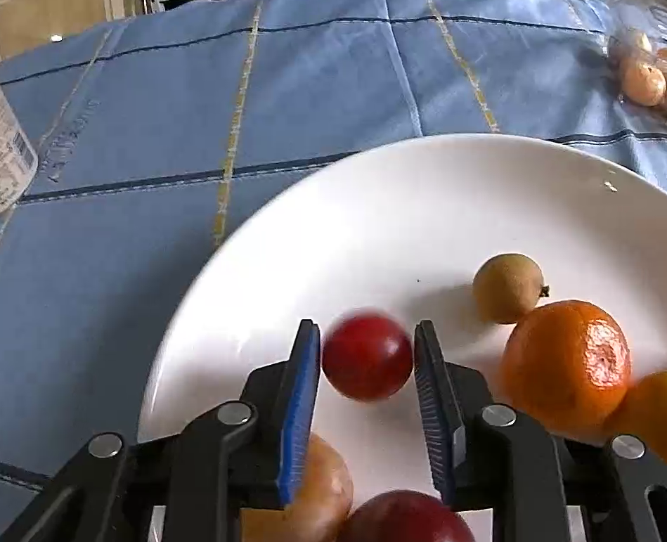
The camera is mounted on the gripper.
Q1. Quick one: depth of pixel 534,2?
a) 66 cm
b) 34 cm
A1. b) 34 cm

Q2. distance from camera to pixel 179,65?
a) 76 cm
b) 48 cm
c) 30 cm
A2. c) 30 cm

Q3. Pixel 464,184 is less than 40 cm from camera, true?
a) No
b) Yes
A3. b) Yes

